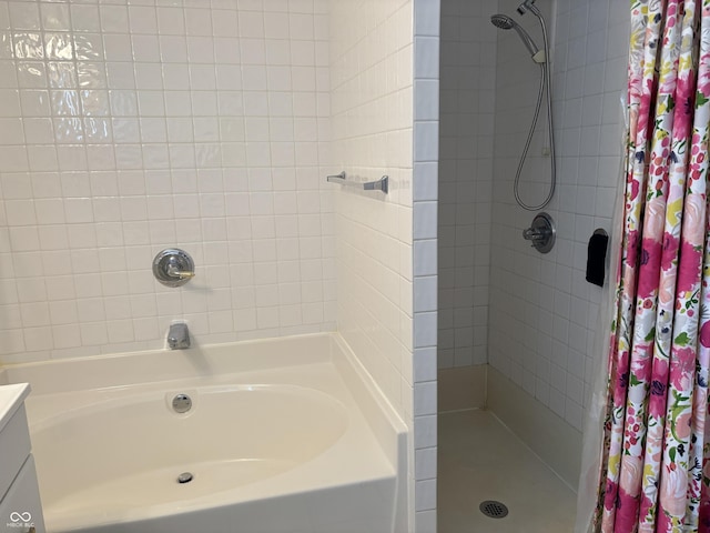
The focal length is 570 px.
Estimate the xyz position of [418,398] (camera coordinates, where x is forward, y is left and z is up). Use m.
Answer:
(1.50, -0.17, -0.35)

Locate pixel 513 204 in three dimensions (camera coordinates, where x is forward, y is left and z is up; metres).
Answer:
(2.55, -0.71, 0.28)

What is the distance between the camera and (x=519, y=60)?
242cm

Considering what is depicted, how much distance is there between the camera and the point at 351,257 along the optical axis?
2.06m

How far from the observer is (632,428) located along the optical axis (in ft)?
4.97

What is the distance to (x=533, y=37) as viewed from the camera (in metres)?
2.29

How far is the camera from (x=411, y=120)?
4.42ft

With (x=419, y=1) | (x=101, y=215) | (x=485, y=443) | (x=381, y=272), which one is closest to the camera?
(x=419, y=1)

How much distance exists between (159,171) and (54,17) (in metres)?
0.60

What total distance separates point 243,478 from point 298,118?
1365 millimetres

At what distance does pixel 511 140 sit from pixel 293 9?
1.09 metres

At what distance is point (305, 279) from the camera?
2.32 m

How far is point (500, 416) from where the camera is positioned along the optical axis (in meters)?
2.77

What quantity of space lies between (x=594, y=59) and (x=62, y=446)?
2289 millimetres

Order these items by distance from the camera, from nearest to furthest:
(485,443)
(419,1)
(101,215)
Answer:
(419,1), (101,215), (485,443)

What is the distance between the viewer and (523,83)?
2.41 metres

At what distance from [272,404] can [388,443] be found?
0.70 meters

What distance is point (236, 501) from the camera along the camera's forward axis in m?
1.52

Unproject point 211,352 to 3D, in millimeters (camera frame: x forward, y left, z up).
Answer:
(2266, 572, -342)

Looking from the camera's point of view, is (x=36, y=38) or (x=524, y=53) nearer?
(x=36, y=38)

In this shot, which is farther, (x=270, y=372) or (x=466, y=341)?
(x=466, y=341)

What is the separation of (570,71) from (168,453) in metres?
2.07
